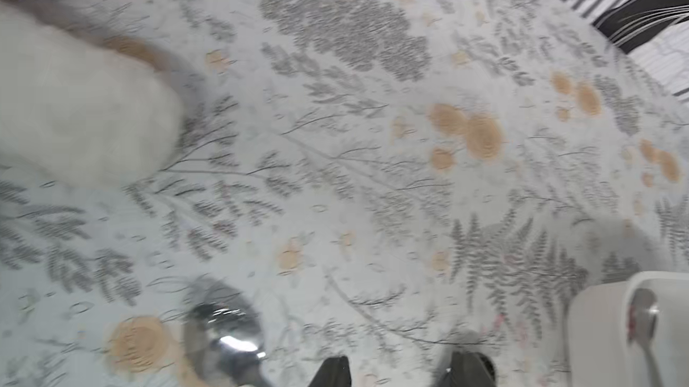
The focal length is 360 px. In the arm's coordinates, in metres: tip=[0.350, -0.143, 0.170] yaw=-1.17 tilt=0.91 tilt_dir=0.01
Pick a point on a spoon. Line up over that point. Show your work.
Spoon: at (222, 334)
Where the gripper would land: (291, 333)
Gap right in the image ≈ -0.040 m
Gap up in the image ≈ 0.001 m
Image right, in the arm's axes = (cos(yaw), sin(yaw)) = (cos(-1.17), sin(-1.17)) = (0.390, -0.921)
Image up, in the arm's axes = (-sin(yaw), cos(yaw)) = (0.921, 0.390)
Move = gap right × image right + gap up × image up = -0.040 × (0.390, -0.921) + 0.001 × (0.921, 0.390) = (-0.015, 0.037) m
Target = tip + move = (0.350, -0.143) + (-0.015, 0.037) = (0.335, -0.106) m
Length of the move = √((-0.015)² + 0.037²) = 0.040 m
Lined up to begin with (within 0.02 m)? 0.040 ≥ 0.02, so no
